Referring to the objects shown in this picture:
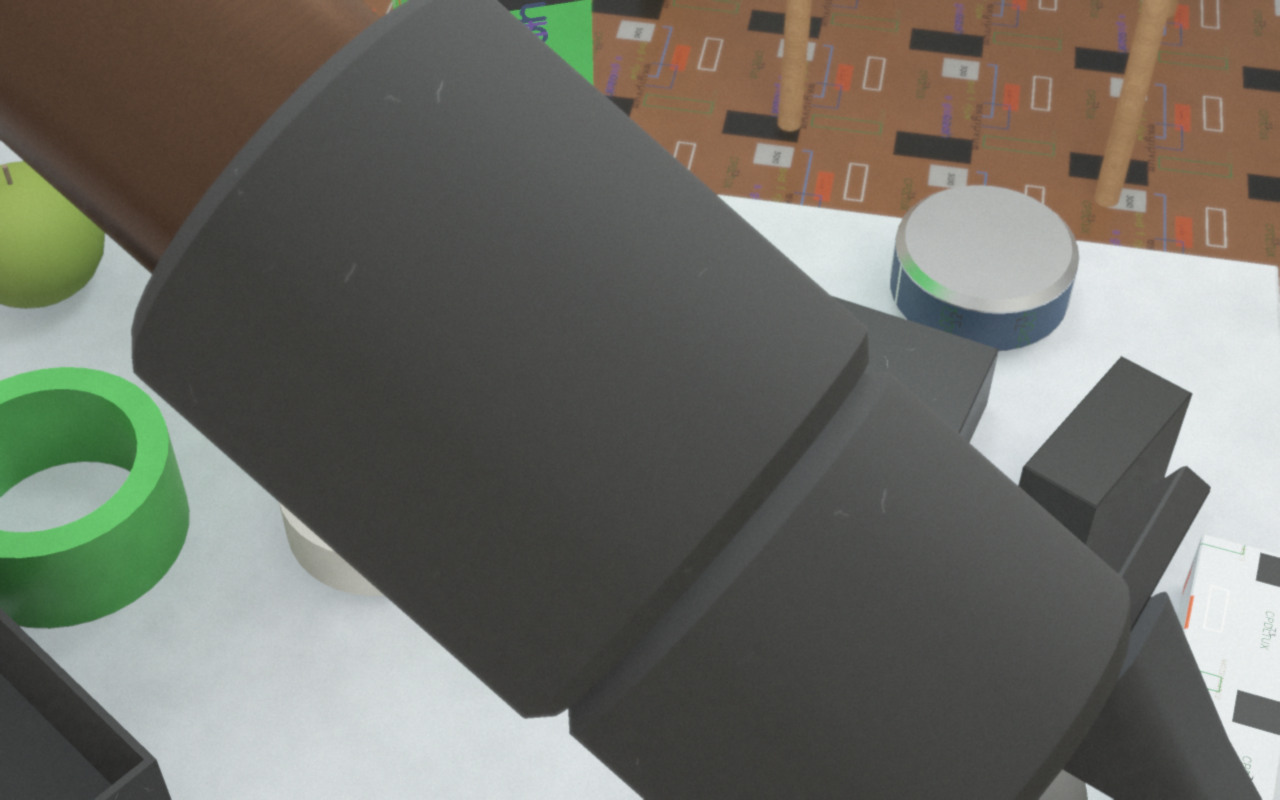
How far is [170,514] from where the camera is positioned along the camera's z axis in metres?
0.757

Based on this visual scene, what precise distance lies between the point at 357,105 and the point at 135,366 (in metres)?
0.050

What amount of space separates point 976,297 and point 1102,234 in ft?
4.249

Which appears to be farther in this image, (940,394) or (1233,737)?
(940,394)

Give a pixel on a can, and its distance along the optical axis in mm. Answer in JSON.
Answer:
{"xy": [984, 266], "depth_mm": 840}

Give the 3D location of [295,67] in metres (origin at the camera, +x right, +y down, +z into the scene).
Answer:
(-0.045, -0.043, 0.237)

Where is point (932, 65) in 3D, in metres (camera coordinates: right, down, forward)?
(0.361, -0.412, 2.263)

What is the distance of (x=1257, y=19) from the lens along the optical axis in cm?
232.6

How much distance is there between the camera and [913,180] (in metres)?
2.121

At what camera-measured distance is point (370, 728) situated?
0.717 metres

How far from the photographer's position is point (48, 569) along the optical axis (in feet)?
2.363

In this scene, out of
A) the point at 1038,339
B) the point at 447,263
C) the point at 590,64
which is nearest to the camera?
the point at 447,263

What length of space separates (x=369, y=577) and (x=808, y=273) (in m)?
0.656

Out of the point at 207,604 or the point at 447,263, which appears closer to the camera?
the point at 447,263

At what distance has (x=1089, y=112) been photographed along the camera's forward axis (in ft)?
7.229

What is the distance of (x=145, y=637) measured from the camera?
0.746 metres

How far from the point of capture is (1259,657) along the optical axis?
69.7cm

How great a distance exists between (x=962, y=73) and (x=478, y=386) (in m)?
2.110
